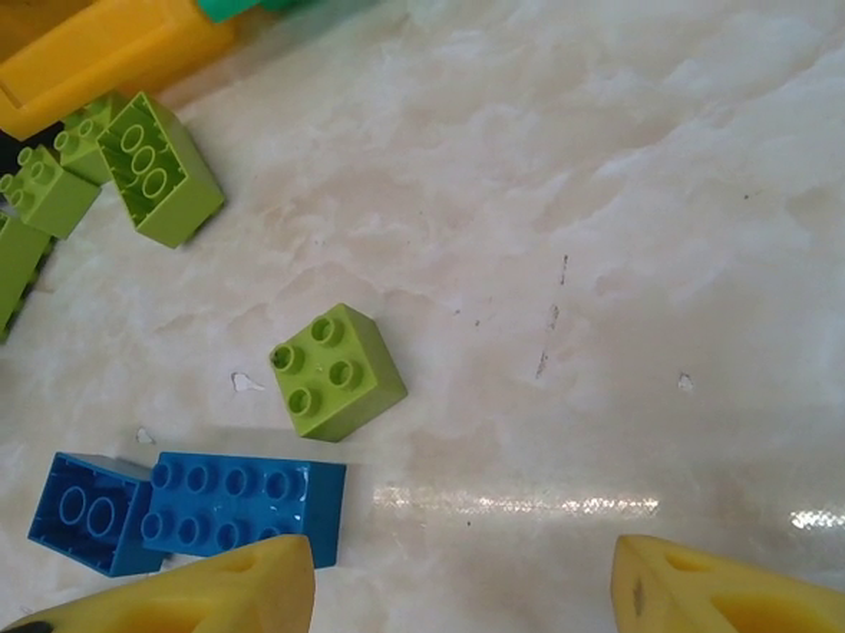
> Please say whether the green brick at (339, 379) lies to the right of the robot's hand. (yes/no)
No
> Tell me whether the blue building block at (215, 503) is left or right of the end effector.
Pretty sure it's left.
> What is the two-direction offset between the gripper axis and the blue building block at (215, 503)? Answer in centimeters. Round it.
Go 8cm to the left and 5cm down.
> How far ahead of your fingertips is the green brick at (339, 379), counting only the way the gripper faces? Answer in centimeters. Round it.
8cm or so.
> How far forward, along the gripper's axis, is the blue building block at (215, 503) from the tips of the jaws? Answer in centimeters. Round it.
The blue building block at (215, 503) is 7cm ahead.
